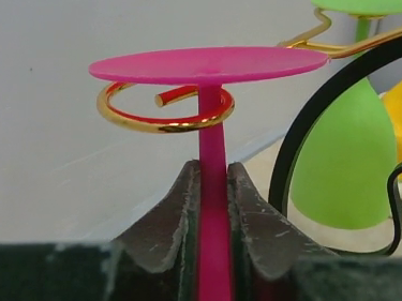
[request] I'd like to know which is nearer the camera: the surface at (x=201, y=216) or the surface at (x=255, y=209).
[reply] The surface at (x=255, y=209), by the look of it.
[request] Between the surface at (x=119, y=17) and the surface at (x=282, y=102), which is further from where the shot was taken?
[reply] The surface at (x=282, y=102) is further.
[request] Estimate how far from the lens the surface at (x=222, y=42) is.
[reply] It's roughly 0.496 m from the lens.
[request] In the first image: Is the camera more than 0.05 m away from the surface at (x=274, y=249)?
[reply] yes
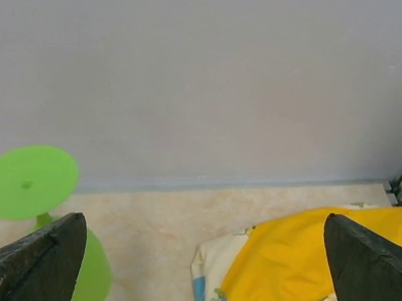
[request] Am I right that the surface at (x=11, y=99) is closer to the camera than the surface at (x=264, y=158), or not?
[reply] yes
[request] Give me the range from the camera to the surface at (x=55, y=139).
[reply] Estimated at 0.585 m.
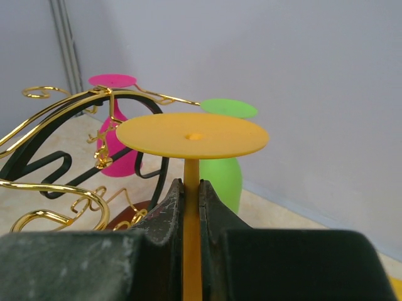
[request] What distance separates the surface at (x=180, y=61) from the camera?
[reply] 0.583 m or so.
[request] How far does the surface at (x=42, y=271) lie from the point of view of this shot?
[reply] It's 0.031 m away.
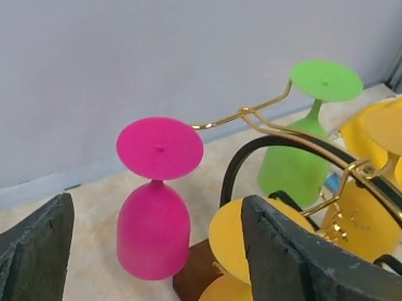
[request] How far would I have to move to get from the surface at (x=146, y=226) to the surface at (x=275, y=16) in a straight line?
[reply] About 0.417 m.
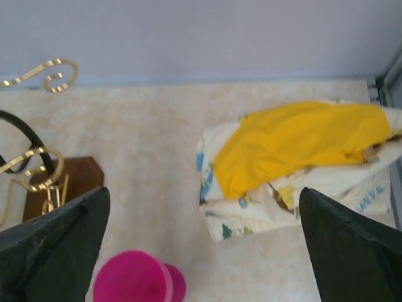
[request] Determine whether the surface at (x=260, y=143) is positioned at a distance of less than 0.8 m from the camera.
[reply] yes
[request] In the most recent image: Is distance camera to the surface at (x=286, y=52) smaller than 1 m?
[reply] yes
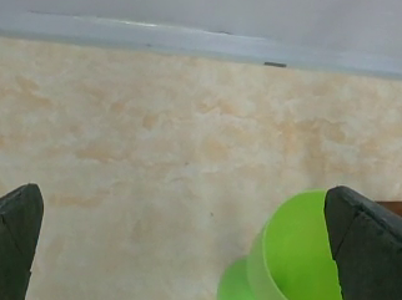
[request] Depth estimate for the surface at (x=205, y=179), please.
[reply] About 0.494 m from the camera.
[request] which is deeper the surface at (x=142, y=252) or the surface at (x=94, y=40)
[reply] The surface at (x=94, y=40), by depth.
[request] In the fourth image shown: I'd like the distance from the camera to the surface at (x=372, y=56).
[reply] Looks like 0.908 m.
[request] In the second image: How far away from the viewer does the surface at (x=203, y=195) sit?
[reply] It's about 0.633 m away.
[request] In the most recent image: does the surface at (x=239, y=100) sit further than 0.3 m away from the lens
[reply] yes
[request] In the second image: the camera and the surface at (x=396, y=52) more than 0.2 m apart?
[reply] yes
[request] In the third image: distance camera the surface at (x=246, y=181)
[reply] It's roughly 0.600 m from the lens.
